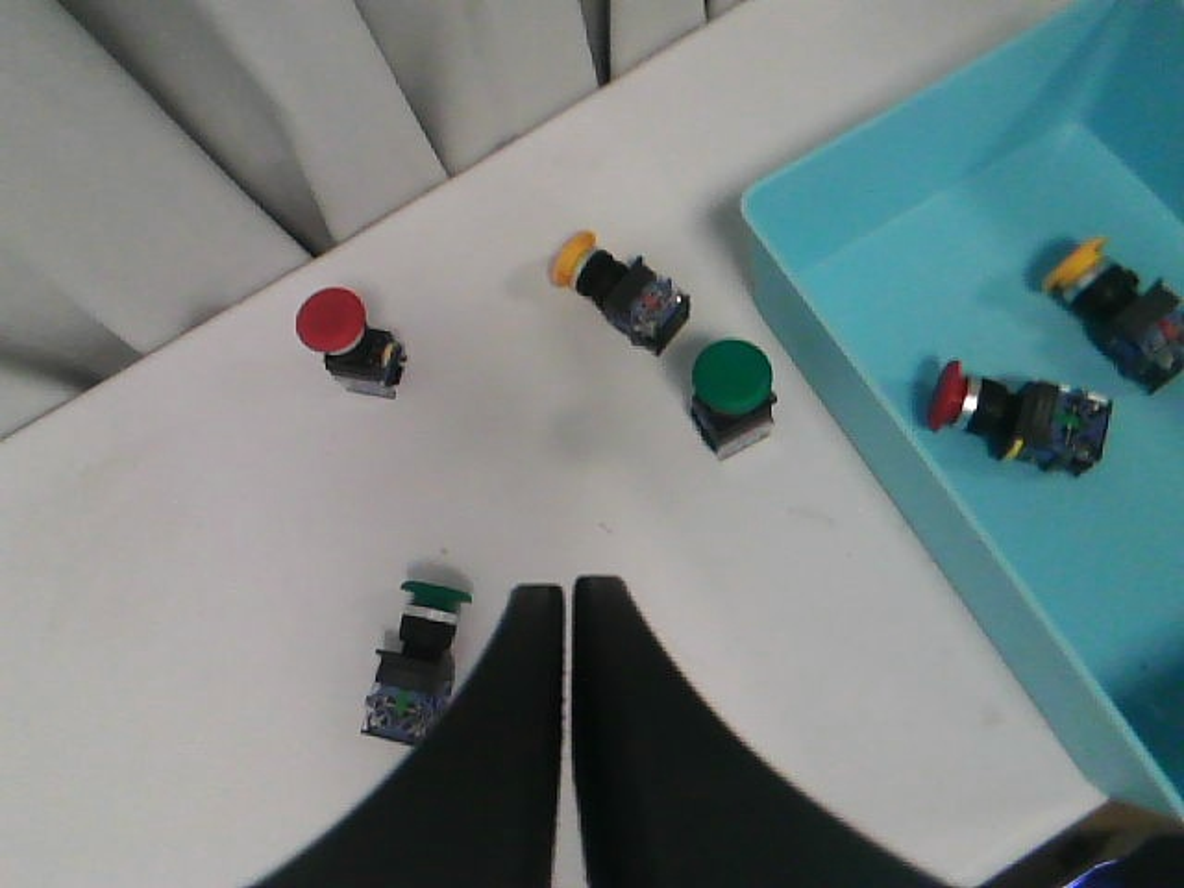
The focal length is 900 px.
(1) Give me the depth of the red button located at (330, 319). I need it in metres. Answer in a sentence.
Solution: The red button located at (330, 319) has a depth from the camera of 0.485 m.
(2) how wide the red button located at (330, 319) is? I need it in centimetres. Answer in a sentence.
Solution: The breadth of the red button located at (330, 319) is about 3.7 cm.
